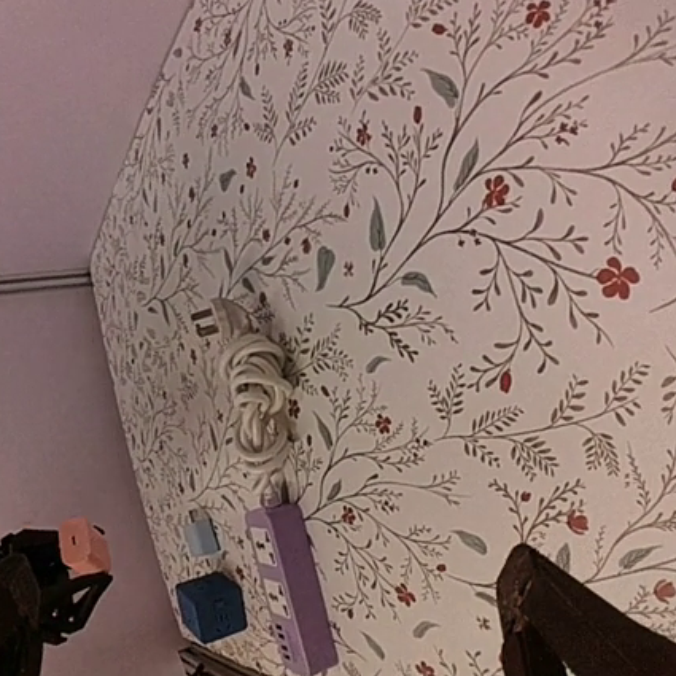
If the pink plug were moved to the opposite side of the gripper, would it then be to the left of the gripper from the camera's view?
No
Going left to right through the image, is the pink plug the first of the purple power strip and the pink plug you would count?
Yes
